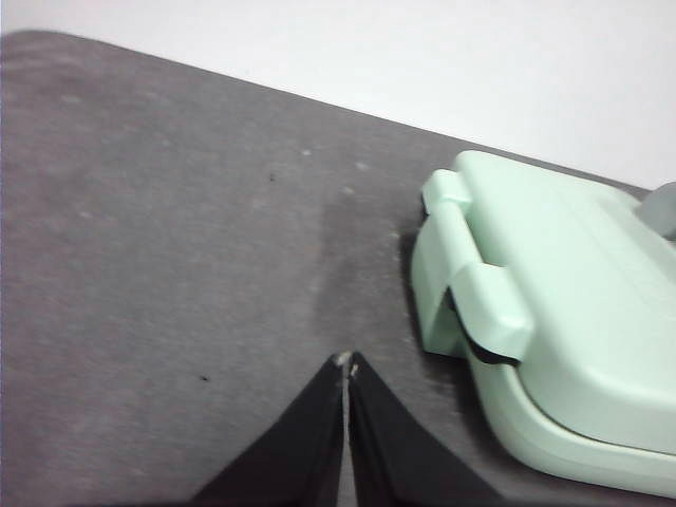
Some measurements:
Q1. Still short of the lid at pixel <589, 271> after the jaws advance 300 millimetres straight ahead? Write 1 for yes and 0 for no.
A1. 0

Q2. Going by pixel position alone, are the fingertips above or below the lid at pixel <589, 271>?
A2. The fingertips appear below the lid at pixel <589, 271> in the frame.

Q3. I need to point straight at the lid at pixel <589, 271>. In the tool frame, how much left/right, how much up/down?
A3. To center the lid at pixel <589, 271> on the tool axis, the gripper moves 132 millimetres to the right and 31 millimetres down.

